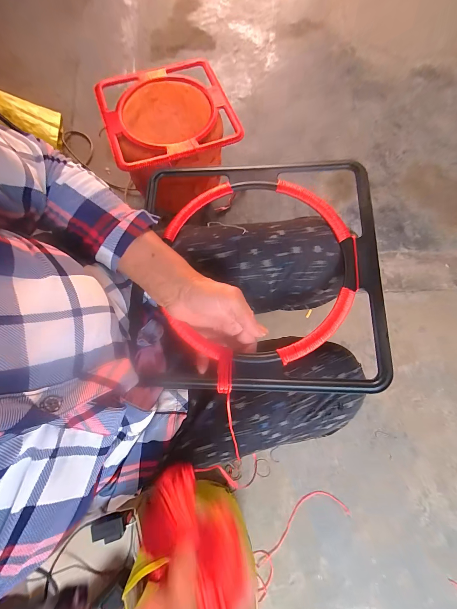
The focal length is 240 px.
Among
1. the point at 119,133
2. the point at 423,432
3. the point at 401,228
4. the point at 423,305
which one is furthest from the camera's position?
the point at 401,228

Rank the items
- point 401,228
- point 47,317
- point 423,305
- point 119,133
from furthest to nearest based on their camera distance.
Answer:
point 401,228 → point 423,305 → point 119,133 → point 47,317

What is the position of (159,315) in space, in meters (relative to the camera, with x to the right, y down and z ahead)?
(-0.102, 0.016, 0.354)

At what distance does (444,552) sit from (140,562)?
0.77 meters

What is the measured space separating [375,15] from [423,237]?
944mm

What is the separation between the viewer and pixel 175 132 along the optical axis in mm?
643

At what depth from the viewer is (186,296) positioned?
0.906 feet

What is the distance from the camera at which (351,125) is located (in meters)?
1.00

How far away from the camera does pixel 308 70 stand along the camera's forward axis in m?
1.04

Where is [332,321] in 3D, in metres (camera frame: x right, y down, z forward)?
(0.131, 0.021, 0.300)

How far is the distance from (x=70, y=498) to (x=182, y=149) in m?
0.69

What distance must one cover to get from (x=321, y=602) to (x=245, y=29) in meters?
2.04

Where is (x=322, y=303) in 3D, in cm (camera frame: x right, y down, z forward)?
(15.6, -0.2, 39.6)

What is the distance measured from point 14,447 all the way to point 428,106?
60.36 inches

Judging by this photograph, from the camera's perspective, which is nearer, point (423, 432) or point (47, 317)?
point (47, 317)

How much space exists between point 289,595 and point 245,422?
0.66m

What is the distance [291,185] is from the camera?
0.35 metres

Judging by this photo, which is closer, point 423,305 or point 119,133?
point 119,133

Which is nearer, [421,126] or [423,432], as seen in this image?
[423,432]

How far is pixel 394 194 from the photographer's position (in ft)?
2.97

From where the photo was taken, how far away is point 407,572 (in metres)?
0.61

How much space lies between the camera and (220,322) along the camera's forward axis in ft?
1.00

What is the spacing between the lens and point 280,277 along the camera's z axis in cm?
33.2
